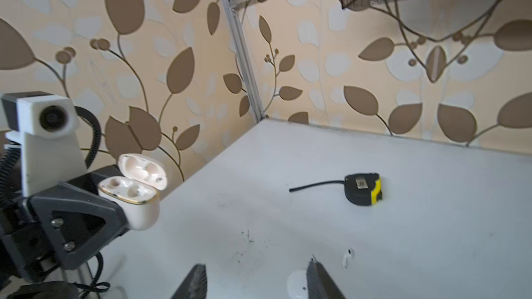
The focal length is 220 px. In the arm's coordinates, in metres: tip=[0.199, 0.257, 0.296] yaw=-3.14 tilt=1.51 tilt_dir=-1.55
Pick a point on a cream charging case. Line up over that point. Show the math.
Cream charging case: at (133, 196)
Spot straight below the gripper: below the image
Offset right in the image: about -0.096 m
Offset up in the image: about 0.074 m
Image right, in the arm's axes = (cos(yaw), sin(yaw)) = (cos(-3.14), sin(-3.14)) = (-1.000, -0.002)
Image up, in the arm's axes = (-sin(yaw), cos(yaw)) = (0.002, -1.000)
Move = offset right * image right + offset up * image up = -0.096 * (-1.000, -0.002) + 0.074 * (0.002, -1.000) = (0.096, -0.074) m
New position = tip + move = (0.199, 0.257) + (0.096, -0.074) = (0.295, 0.183) m
Distance to move = sqrt(0.096^2 + (-0.074)^2) = 0.121 m
Lined up to begin with (within 0.02 m)? 0.121 >= 0.02, so no
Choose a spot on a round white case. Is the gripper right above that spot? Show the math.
Round white case: at (297, 285)
Spot straight below the gripper: below the image
Offset right in the image: about -0.006 m
Offset up in the image: about 0.148 m
Image right, in the arm's axes = (cos(yaw), sin(yaw)) = (cos(-3.14), sin(-3.14)) = (-1.000, -0.002)
Image up, in the arm's axes = (-sin(yaw), cos(yaw)) = (0.002, -1.000)
Move = offset right * image right + offset up * image up = -0.006 * (-1.000, -0.002) + 0.148 * (0.002, -1.000) = (0.006, -0.148) m
New position = tip + move = (0.199, 0.257) + (0.006, -0.148) = (0.205, 0.109) m
Distance to move = sqrt(0.006^2 + (-0.148)^2) = 0.148 m
Lined up (within 0.02 m)? 0.148 >= 0.02, so no
